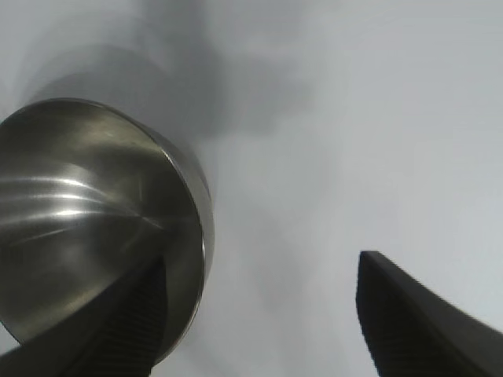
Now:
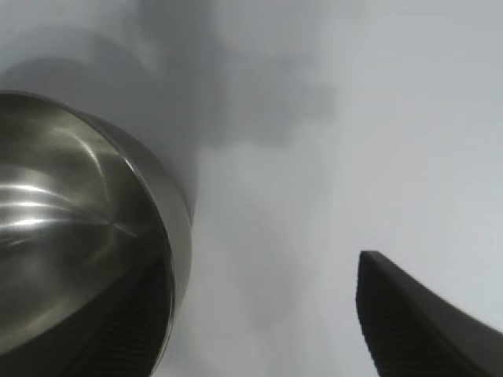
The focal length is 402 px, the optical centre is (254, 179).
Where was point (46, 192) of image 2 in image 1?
[85, 186]
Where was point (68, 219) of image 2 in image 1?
[102, 211]
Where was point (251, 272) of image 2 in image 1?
[266, 260]
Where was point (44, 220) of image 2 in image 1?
[80, 211]
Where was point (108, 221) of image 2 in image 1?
[138, 214]
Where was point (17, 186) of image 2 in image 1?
[60, 180]
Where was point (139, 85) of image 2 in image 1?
[170, 93]
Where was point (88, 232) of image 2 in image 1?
[120, 223]
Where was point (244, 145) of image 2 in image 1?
[262, 147]
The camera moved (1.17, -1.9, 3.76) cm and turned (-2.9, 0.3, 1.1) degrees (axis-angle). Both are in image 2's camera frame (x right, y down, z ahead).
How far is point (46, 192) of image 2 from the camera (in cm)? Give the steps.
Match in image 1: (85, 186)
Lens distortion: small
Corrected for the turn = (85, 186) rotated by (2.9, -0.3, -1.1) degrees = (82, 169)
Shift in x = 82 - 46 = 36 px
Pixels from centre = 82 - 254 = -172 px
Depth = (focal length · move right - pixels from centre · move ahead) / shift = (402 · 1.17 - (-172) · 3.76) / 36 = (470.34 - (-646.72)) / 36 = 1117.06 / 36 = 31.0 cm
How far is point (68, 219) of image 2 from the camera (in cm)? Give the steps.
Match in image 1: (102, 211)
Lens distortion: small
Corrected for the turn = (102, 211) rotated by (2.9, -0.3, -1.1) degrees = (100, 194)
Shift in x = 100 - 68 = 32 px
Pixels from centre = 100 - 254 = -154 px
Depth = (focal length · move right - pixels from centre · move ahead) / shift = (402 · 1.17 - (-154) · 3.76) / 32 = (470.34 - (-579.04)) / 32 = 1049.38 / 32 = 32.8 cm
